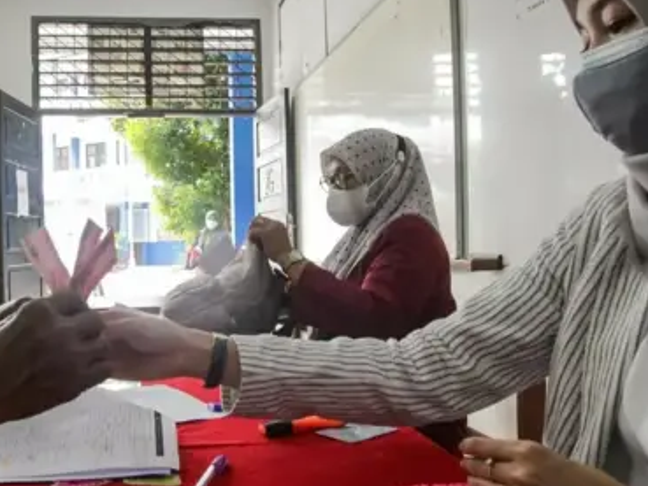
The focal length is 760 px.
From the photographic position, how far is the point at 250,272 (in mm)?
2074

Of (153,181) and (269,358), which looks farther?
(153,181)

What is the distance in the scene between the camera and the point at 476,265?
2.50 m

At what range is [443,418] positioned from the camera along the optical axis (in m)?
1.20

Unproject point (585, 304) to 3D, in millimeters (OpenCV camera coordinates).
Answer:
(352, 84, 1114)

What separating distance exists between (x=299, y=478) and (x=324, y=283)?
1.09 meters

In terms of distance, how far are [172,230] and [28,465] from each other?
7711mm

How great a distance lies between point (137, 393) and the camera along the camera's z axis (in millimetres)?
1496

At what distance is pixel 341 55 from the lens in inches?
157

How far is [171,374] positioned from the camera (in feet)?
3.73

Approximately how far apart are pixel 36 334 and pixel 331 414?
48 centimetres

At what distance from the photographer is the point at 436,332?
1.21 metres

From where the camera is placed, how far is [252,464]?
40.7 inches

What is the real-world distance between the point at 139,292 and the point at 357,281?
3825 mm

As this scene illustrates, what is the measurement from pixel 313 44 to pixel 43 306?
4.10 meters

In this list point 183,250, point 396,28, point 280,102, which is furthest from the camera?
point 183,250

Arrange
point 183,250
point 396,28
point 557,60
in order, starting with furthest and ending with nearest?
point 183,250
point 396,28
point 557,60

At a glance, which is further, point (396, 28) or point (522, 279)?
point (396, 28)

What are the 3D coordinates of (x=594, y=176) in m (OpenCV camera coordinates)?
(0.62, -0.16, 1.89)

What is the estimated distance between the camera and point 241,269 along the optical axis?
2.09 meters

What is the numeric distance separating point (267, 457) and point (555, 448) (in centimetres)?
40

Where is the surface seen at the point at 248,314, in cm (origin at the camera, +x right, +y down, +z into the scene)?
(-21, 19, 202)

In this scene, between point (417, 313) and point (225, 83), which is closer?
point (417, 313)
